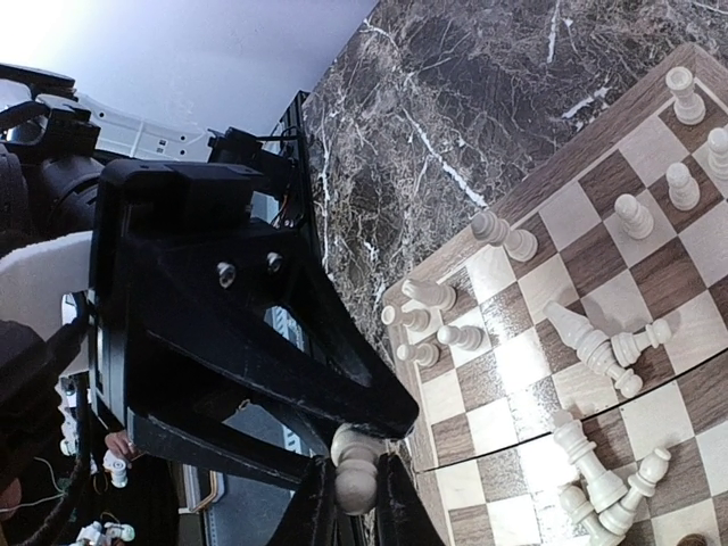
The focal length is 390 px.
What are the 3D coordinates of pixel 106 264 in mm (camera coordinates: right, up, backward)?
(-72, 3, -99)

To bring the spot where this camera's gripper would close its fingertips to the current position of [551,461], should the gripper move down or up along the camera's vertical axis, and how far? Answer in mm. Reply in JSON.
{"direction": "down", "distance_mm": 45}

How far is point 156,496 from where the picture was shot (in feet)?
2.569

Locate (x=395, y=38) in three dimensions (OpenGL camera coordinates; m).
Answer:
(0.054, 0.301, -0.435)

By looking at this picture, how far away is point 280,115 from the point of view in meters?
0.721

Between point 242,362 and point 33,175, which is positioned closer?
point 242,362

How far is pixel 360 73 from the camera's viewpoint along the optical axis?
0.488 metres

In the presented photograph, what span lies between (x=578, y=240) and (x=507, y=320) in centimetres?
6.1

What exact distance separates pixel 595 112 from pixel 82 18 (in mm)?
736

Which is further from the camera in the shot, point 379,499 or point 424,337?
point 424,337

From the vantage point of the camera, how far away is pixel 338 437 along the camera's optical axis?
98 mm

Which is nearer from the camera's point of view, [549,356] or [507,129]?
[549,356]

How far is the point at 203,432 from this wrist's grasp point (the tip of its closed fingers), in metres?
0.048

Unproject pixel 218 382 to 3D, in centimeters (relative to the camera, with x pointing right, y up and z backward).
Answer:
(-4.8, -3.8, -12.9)

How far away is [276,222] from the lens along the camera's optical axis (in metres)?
0.573

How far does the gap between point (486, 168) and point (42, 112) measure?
0.986ft

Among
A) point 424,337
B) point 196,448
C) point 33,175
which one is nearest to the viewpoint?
point 196,448

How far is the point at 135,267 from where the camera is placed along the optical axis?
8.9 centimetres

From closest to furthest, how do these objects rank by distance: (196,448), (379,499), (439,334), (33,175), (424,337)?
(379,499), (196,448), (33,175), (439,334), (424,337)

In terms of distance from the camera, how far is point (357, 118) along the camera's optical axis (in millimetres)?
465

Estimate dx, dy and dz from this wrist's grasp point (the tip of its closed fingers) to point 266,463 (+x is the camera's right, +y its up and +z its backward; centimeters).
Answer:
(-2.6, -0.3, -0.9)

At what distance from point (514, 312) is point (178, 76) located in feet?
2.244

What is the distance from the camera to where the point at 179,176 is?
0.337ft

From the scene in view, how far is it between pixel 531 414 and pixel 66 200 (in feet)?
0.807

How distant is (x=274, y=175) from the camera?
1.770 feet

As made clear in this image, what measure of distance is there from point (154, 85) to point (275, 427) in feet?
2.046

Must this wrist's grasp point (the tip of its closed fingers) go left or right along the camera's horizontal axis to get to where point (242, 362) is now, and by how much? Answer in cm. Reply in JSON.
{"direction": "left", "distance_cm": 2.7}
